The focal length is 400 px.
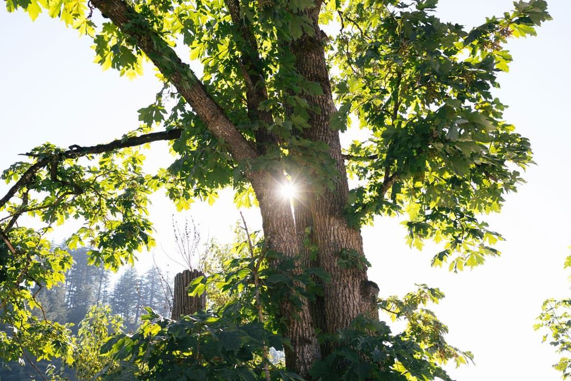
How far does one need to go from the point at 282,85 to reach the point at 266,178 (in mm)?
1082

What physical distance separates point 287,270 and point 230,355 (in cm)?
156

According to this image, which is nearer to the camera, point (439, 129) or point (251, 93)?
point (439, 129)

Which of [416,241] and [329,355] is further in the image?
[416,241]

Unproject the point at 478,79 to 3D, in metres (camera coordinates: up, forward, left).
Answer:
(1.01, 3.59, -1.74)

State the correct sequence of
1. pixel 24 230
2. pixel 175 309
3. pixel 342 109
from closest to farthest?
pixel 342 109 < pixel 175 309 < pixel 24 230

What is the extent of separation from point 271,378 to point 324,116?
123 inches

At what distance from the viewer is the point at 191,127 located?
4.30 m

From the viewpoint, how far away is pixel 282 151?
4215 mm

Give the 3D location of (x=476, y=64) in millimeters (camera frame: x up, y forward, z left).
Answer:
(1134, 3564, -1714)

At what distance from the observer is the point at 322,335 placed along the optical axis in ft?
12.5

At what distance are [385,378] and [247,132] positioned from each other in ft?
9.54

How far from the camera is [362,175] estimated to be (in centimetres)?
522

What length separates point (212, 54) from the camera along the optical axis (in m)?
4.56

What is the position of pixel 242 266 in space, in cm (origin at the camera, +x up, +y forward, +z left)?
(-70, 368, 39)

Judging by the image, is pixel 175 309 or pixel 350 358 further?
pixel 175 309

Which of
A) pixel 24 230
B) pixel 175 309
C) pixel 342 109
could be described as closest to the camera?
pixel 342 109

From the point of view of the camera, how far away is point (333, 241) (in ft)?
14.5

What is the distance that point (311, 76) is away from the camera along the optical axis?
5.01 metres

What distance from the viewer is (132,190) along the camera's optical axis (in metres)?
5.95

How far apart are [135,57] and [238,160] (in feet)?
4.73

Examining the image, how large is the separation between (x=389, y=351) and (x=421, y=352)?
231mm

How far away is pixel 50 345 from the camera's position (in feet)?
21.6
